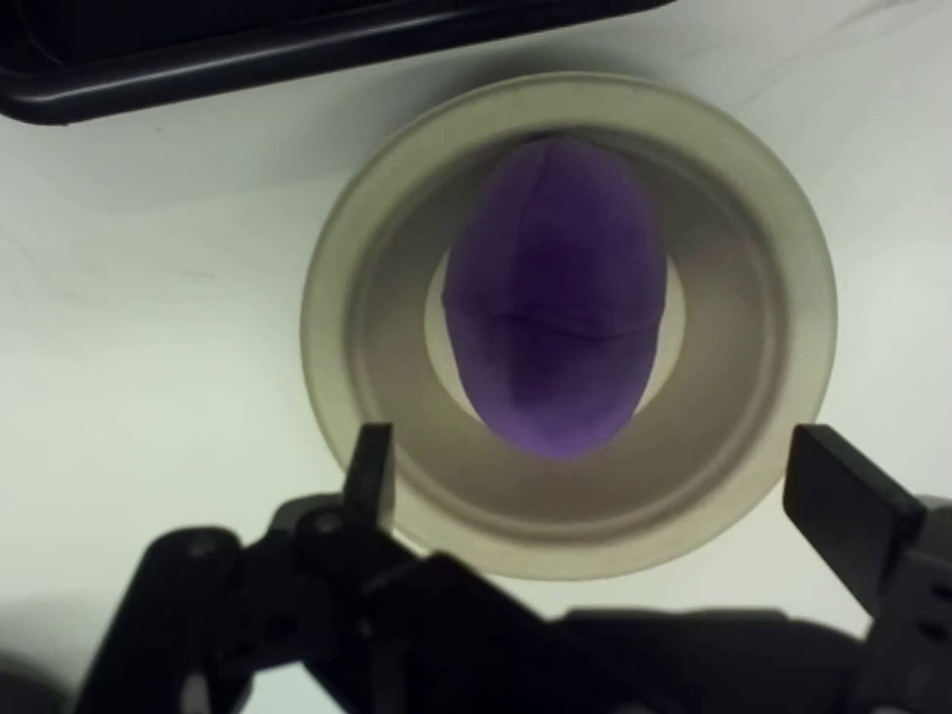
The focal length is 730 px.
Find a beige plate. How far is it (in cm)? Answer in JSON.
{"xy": [801, 327], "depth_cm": 21.8}
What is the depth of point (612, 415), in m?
0.192
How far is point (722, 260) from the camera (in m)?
0.228
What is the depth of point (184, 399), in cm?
27.2
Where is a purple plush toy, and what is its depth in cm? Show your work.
Position in the image: (555, 297)
Edge pixels: (525, 450), (582, 141)
Span in pixels = sqrt((582 - 525)^2 + (450 - 141)^2) = 314 px
Actual span ≈ 8.5 cm
Depth = focal length * actual span / span in pixels = 730 * 8.5 / 314 = 19.8 cm
